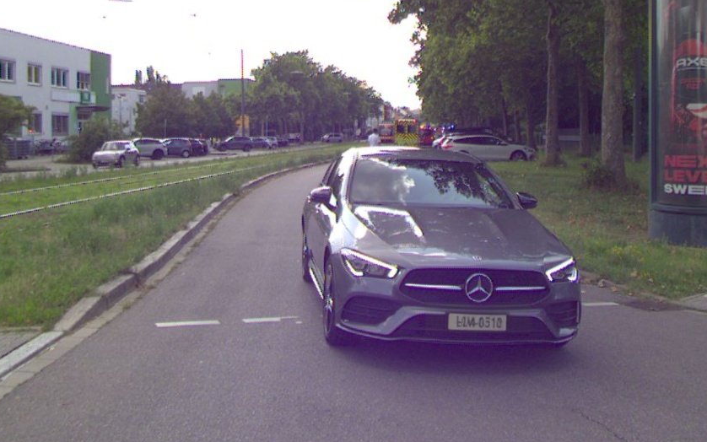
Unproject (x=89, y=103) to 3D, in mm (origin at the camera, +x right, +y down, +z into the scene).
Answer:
(-24472, -10412, 75123)

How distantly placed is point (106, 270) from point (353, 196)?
265cm

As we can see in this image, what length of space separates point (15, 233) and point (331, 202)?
728 centimetres

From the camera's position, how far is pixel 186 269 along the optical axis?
30.7 feet

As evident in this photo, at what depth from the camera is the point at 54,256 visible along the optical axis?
32.1 feet

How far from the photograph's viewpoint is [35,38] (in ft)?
212

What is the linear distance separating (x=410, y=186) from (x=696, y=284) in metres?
3.16

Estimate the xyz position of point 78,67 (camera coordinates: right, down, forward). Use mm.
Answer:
(-24737, -13220, 72744)

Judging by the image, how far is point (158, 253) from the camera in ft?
31.8

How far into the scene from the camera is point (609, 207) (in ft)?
52.9

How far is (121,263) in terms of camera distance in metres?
8.49

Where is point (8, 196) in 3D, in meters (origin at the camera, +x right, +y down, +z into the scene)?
(-8.59, -0.58, 20.30)

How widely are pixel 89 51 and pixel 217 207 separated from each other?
212 ft

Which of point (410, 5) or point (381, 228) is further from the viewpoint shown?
point (410, 5)

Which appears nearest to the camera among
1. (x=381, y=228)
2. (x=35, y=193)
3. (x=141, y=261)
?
(x=381, y=228)

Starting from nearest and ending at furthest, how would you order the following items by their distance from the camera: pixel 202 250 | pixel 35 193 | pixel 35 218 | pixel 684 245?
pixel 202 250 → pixel 684 245 → pixel 35 218 → pixel 35 193

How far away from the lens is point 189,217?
13.6 meters

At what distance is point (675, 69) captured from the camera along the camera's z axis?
41.0 ft

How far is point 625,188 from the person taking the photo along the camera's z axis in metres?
19.4

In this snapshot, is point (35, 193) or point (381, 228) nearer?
point (381, 228)

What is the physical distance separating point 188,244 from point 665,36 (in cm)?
748

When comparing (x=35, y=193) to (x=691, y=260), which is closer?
(x=691, y=260)

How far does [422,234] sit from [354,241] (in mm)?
475
